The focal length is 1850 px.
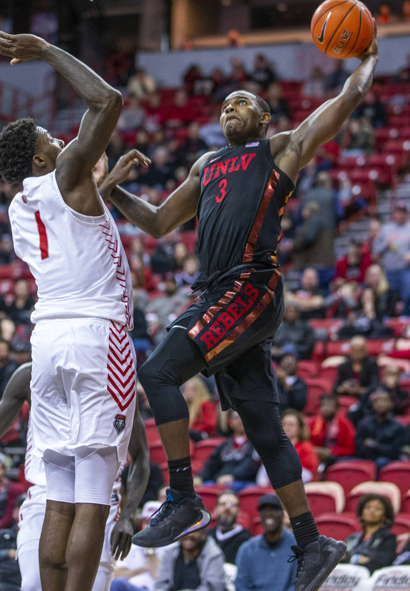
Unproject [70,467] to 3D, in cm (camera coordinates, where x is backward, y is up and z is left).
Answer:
(-811, -76, 59)

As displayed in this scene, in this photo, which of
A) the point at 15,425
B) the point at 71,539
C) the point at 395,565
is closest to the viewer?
the point at 71,539

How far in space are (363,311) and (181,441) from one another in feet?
49.6

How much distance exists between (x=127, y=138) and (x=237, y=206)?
2991 centimetres

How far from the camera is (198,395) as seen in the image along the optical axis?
20.8 meters

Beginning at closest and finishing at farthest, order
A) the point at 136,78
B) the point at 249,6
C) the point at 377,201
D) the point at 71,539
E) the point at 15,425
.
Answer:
the point at 71,539
the point at 15,425
the point at 377,201
the point at 136,78
the point at 249,6

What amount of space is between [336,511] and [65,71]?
32.0 ft

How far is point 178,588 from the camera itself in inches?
604

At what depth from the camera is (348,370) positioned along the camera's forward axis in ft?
67.7

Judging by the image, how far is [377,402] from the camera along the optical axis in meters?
18.5

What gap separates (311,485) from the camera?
671 inches

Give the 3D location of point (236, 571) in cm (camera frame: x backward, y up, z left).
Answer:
(-1565, -234, -27)

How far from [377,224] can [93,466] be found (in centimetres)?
1891

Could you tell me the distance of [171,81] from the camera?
148ft

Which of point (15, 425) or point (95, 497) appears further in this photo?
point (15, 425)

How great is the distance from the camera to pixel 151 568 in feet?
54.0

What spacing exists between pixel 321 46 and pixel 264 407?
1.85m

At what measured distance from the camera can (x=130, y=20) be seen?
5226cm

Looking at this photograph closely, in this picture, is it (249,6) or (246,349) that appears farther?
(249,6)

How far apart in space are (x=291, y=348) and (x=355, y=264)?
3882 mm

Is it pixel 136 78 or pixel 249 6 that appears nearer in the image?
pixel 136 78

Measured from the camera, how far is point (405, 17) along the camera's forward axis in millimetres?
49100

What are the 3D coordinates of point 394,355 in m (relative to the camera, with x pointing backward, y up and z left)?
(-21.58, -0.70, -2.21)
